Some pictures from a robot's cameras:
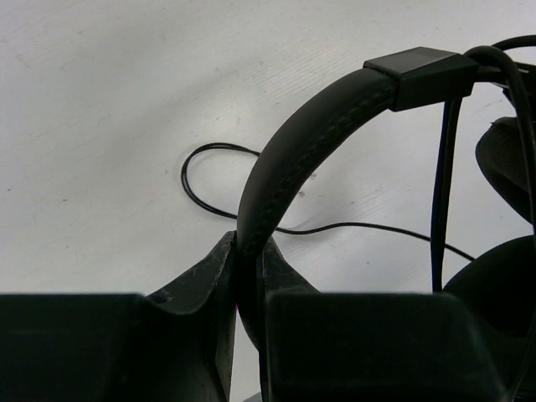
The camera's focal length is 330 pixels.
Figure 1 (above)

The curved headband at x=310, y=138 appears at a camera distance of 10 cm.
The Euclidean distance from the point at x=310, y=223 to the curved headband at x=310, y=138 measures 23 cm.
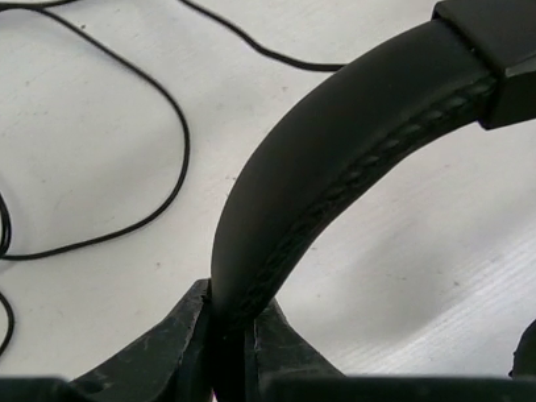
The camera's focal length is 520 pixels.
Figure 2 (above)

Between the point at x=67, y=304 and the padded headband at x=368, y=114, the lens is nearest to the padded headband at x=368, y=114.
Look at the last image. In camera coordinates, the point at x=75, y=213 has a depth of 31 cm.
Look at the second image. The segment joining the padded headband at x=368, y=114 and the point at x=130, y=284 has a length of 25 cm.
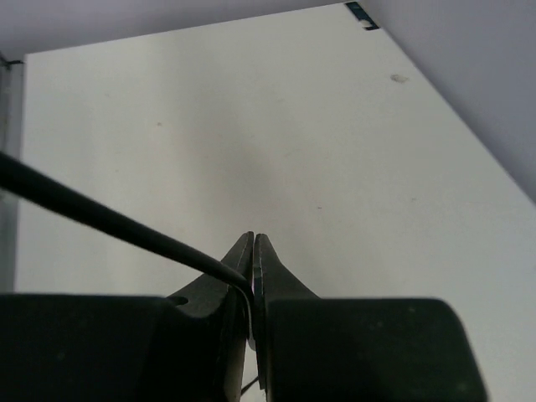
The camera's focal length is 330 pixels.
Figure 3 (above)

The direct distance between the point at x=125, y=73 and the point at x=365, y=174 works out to 46 cm.
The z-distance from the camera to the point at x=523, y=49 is 45 cm.
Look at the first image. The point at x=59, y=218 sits 30 cm from the camera.
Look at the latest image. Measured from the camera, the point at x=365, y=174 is 49 cm away.
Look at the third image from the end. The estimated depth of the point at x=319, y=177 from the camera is 32 cm.
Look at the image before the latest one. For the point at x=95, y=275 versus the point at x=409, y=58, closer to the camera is the point at x=409, y=58.
